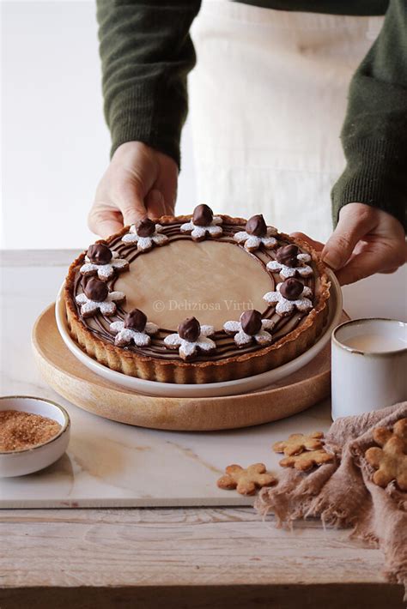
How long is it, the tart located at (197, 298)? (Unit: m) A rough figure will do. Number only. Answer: 0.3
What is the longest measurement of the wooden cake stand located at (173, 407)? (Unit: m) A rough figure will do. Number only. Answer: 0.3
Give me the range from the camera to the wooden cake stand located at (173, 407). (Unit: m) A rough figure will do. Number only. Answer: 1.3
